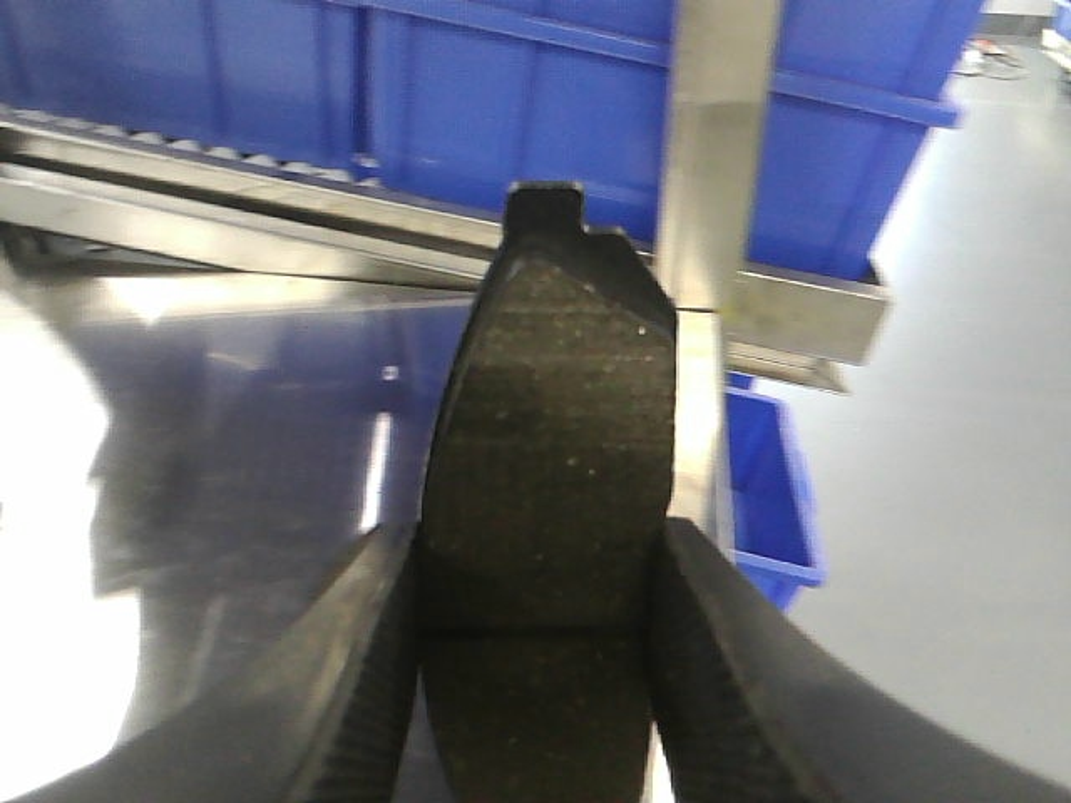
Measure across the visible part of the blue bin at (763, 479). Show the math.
True span ≈ 28.4 cm
Edges: (746, 390), (788, 604)
Apparent span = √((788 - 746)² + (604 - 390)²) = 218 px
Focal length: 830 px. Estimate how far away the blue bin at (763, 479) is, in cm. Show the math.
Depth = focal length · true span / apparent span = 830 · 28.4 / 218 = 108.1 cm
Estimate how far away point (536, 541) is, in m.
0.113
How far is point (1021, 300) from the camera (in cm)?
208.7
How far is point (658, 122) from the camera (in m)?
0.658
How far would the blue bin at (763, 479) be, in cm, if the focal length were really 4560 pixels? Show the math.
Depth = focal length · true span / apparent span = 4560 · 28.4 / 218 = 594.1 cm
